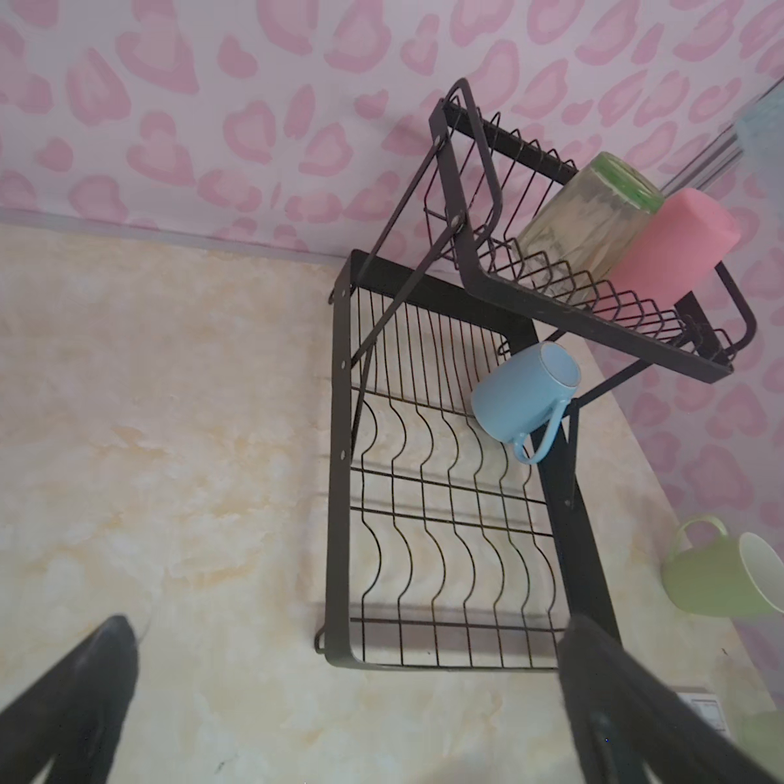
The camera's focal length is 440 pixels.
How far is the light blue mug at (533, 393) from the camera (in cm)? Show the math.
Real size ~ 11.9 cm
Opposite edges: (495, 438), (568, 355)
Apparent size = sqrt((568 - 495)**2 + (438 - 355)**2) = 111 px
Distance from the camera = focal length * real size / apparent size = 440 * 11.9 / 111 = 47.2 cm
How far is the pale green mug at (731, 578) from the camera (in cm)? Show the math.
Real size ~ 10.2 cm
Opposite edges: (715, 617), (751, 533)
Apparent size = sqrt((751 - 715)**2 + (617 - 533)**2) = 91 px
Distance from the camera = focal length * real size / apparent size = 440 * 10.2 / 91 = 49.3 cm
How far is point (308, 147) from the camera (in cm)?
49.5
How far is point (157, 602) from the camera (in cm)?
34.0
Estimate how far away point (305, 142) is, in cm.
49.0
